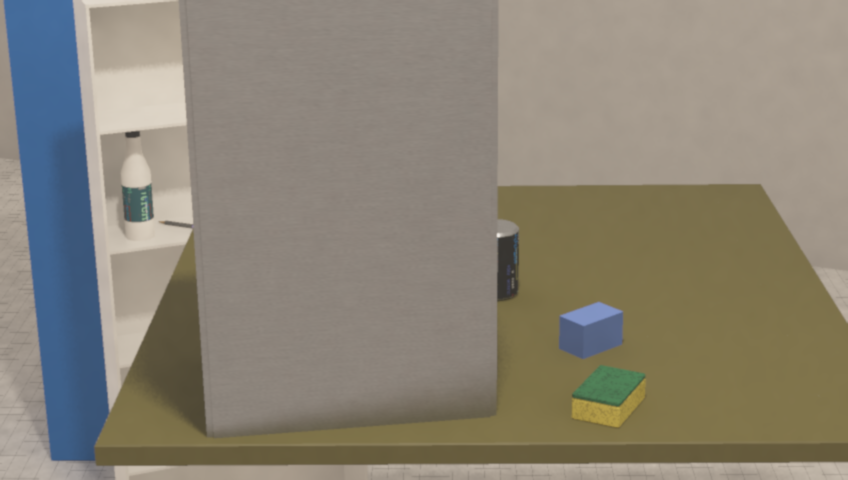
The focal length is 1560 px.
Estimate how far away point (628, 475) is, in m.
3.803
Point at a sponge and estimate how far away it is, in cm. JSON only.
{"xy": [608, 396], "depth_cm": 198.7}
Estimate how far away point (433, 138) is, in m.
1.878
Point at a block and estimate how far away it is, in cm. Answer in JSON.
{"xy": [590, 330], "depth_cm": 217.7}
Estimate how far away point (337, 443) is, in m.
1.951
